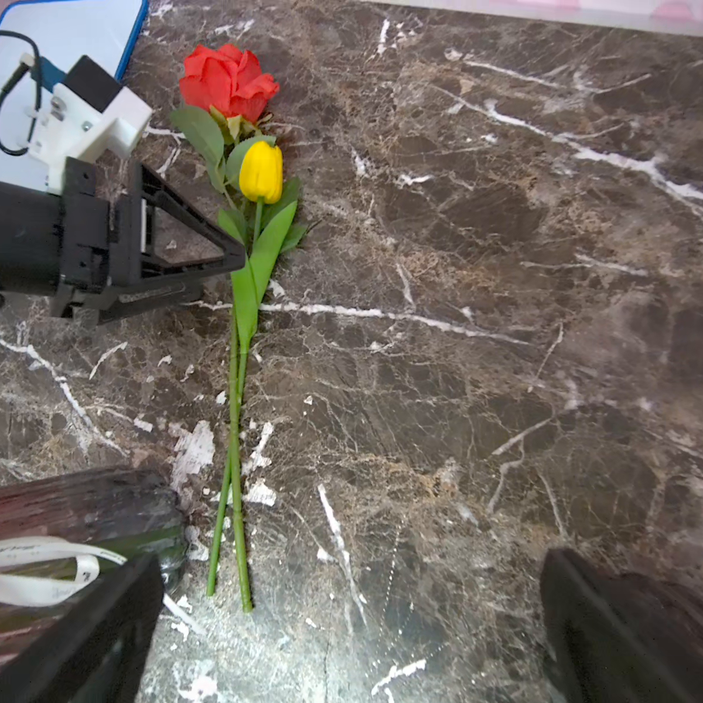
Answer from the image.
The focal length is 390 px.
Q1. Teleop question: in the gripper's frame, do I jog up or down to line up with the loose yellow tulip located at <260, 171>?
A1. up

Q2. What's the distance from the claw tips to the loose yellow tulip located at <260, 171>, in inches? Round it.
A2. 12 in

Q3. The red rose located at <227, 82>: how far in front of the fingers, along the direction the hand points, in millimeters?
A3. 329 mm

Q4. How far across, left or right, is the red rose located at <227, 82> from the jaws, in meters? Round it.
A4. left by 0.10 m

